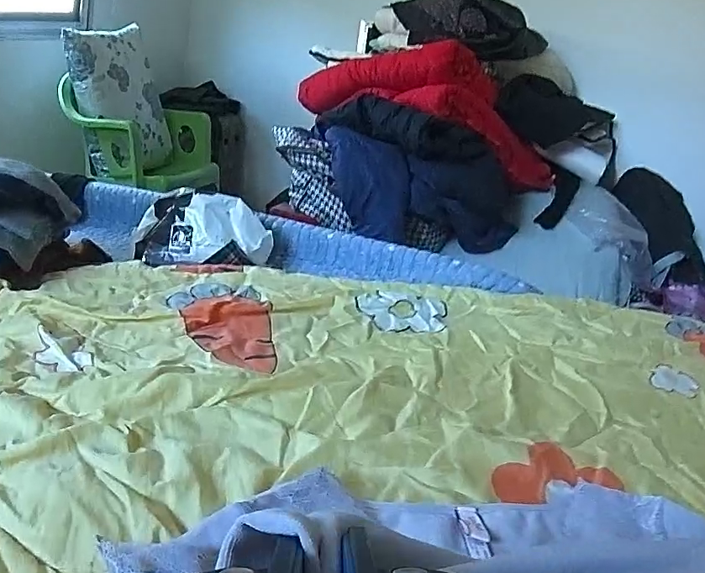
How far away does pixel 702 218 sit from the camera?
1.88 meters

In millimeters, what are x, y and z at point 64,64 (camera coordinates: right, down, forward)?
(-1026, -852, 2036)

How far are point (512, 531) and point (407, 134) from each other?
50.34 inches

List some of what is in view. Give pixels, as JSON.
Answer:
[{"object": "lavender garment", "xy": [623, 556]}]

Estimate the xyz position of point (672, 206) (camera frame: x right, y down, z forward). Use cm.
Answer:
(102.8, -29.2, 184.1)

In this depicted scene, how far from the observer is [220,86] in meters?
2.63

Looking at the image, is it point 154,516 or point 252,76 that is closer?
point 154,516

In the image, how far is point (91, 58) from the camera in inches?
73.81

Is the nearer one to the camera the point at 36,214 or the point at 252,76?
the point at 36,214

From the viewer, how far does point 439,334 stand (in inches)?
23.99

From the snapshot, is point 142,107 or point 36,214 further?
point 142,107

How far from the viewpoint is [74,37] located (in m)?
1.83

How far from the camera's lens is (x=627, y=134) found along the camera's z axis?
194.6cm

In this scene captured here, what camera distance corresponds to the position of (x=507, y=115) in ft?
5.35

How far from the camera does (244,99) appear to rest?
2.59 metres

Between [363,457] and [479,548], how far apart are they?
0.10 metres

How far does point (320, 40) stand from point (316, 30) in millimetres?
48

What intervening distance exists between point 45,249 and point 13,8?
180.8cm
